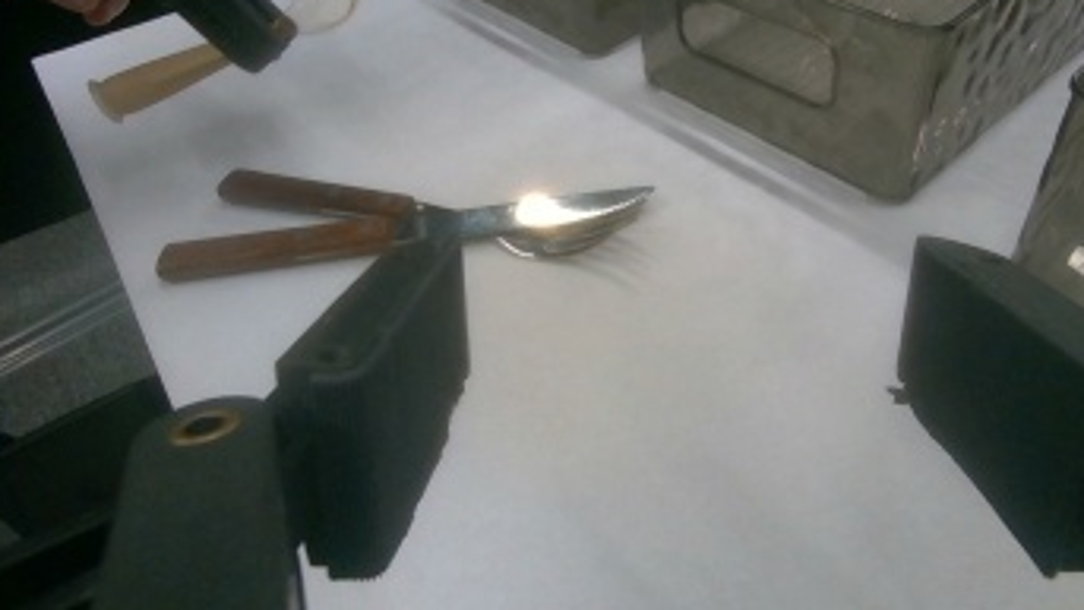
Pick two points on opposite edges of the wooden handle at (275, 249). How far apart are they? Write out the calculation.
True size ≈ 9.7 cm
Edge pixels: (158, 264), (394, 234)
Size in pixels = sqrt((394 - 158)^2 + (264 - 234)^2) = 238 px
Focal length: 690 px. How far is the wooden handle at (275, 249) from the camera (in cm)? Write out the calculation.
Distance = focal length * true size / size in pixels = 690 * 9.7 / 238 = 28.1 cm
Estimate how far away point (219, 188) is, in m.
0.31
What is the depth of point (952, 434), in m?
0.09
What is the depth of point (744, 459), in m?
0.20
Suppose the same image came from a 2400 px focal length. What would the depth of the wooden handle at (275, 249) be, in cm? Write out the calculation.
Distance = focal length * true size / size in pixels = 2400 * 9.7 / 238 = 97.8 cm
